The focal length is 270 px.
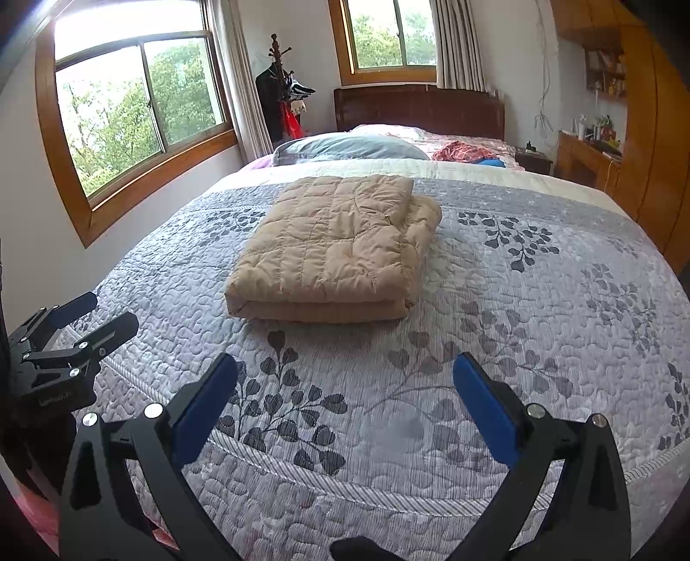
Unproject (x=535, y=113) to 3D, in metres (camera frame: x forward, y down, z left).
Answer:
(1.770, -1.746, -1.959)

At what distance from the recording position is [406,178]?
0.385 meters

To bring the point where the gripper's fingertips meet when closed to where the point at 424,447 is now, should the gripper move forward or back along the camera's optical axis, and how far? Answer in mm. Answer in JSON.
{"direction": "forward", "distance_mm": 59}

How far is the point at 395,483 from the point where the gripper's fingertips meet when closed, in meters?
0.140

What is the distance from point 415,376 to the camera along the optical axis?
242 mm

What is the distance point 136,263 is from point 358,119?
2.604m

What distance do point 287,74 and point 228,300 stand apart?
2465 millimetres

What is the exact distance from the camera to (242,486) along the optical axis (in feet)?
0.572

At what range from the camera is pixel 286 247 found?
294 millimetres

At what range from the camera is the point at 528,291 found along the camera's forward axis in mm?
300

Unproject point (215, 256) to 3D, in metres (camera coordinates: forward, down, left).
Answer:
(0.459, -0.050, 0.248)

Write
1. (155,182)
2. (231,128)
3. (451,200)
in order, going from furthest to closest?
1. (231,128)
2. (155,182)
3. (451,200)

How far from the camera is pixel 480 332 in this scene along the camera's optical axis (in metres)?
0.264

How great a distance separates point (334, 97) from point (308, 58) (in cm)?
58.9

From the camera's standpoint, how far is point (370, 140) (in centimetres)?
103.8

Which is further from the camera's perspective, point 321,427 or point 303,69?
point 303,69

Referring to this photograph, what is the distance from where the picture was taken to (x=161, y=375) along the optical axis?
27.2 cm

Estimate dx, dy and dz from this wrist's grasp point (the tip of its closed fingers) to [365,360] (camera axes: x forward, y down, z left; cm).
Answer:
(13.4, 4.4, -1.9)

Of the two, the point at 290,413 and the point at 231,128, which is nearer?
the point at 290,413

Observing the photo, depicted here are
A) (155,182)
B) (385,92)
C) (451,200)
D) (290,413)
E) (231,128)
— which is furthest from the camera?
(385,92)

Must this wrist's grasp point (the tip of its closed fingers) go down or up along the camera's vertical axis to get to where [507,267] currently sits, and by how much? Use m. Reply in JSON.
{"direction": "up", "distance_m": 0.059}

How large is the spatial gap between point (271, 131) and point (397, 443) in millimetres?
2458

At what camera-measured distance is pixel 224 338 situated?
30.9 centimetres

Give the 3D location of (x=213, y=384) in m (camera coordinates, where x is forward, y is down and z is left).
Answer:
(0.087, 0.039, 0.051)

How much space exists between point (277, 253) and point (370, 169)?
52.5cm

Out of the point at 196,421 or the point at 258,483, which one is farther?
the point at 258,483

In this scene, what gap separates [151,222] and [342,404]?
5.028 ft
